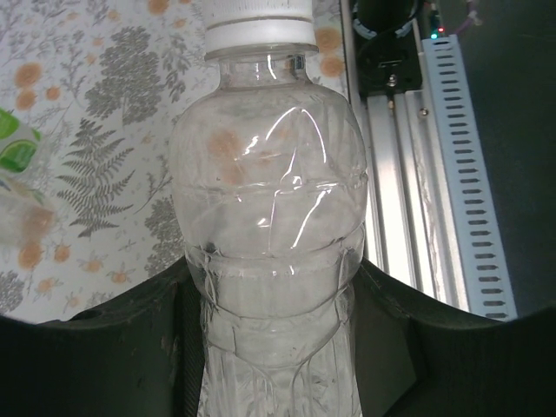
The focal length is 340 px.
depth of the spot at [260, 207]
It's about 8.9 cm away.
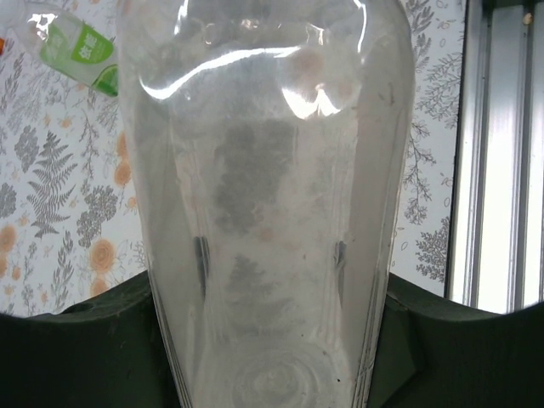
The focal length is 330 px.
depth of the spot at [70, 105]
It's about 48.1 cm away.
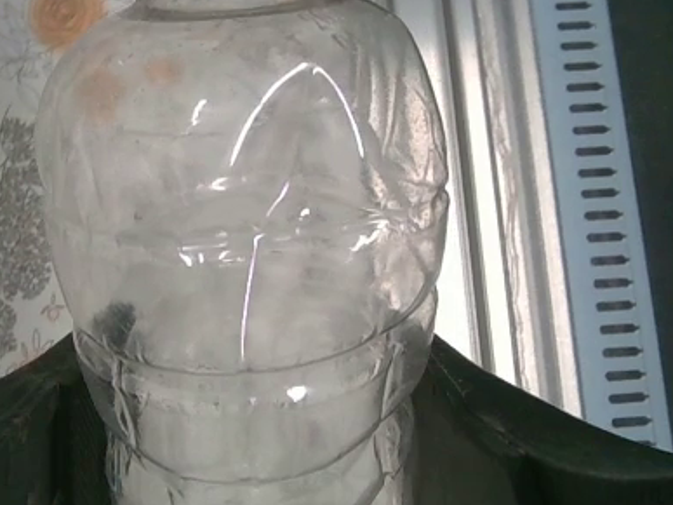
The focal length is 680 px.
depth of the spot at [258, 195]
It's about 8.9 cm away.
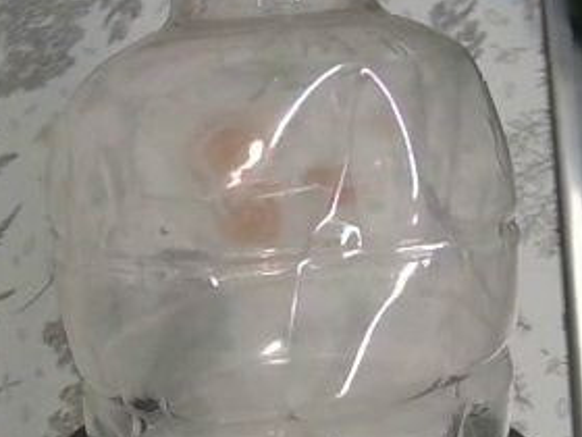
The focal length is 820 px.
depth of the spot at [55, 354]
It's about 37.2 cm away.
